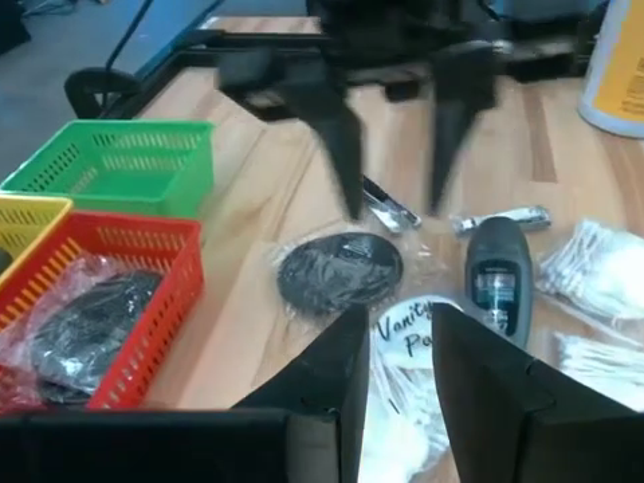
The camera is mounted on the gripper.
Question: How far into the scene is pixel (370,385), counting from the camera? I need it in meters. Round it.
Answer: 0.26

Question: Depth estimate for pixel (452,216), please. I need it in meters. Round it.
Answer: 0.38

Question: I'm trying to figure out if pixel (270,269) or pixel (421,27) is closer to the camera. Which?
Answer: pixel (421,27)

Question: Find the distance between pixel (452,216) and pixel (270,269). I need it in meters. Round it.
Answer: 0.16

Question: For this image, determine the depth of pixel (114,188). I need it in meters. Round it.
Answer: 0.47

Question: So how far away from us is pixel (498,364) in this picture? I need it in meters. Round it.
Answer: 0.07

Question: At what distance from the camera does pixel (365,24) appear? I need it in meters. Round it.
Answer: 0.21

